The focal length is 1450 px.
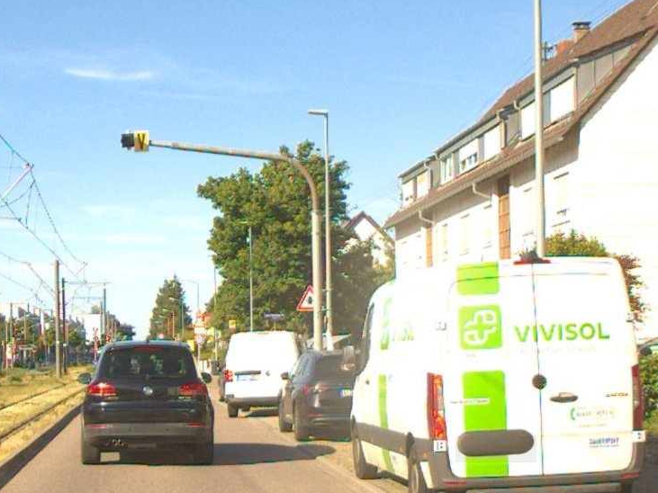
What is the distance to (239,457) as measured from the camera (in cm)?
2108

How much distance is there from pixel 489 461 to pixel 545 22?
35.2ft

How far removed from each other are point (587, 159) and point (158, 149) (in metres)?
14.9

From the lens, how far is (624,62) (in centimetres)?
4118

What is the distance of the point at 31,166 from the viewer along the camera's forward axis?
145ft

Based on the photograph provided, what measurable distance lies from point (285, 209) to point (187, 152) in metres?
49.3

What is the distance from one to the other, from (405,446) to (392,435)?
84 cm

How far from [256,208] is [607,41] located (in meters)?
33.0

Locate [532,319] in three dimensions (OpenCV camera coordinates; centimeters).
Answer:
(179, 62, 1312)

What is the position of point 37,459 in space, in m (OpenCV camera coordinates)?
(-4.17, 2.90, 20.42)

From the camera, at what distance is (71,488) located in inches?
631

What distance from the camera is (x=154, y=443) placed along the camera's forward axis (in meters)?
19.0

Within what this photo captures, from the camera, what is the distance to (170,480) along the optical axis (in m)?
17.3

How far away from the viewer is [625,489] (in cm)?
1366

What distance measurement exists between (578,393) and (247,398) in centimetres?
2145

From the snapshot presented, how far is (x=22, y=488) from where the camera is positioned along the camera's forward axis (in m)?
16.1

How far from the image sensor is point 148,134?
29817 millimetres

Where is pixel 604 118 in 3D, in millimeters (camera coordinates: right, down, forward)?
(7395, -3275, 40720)
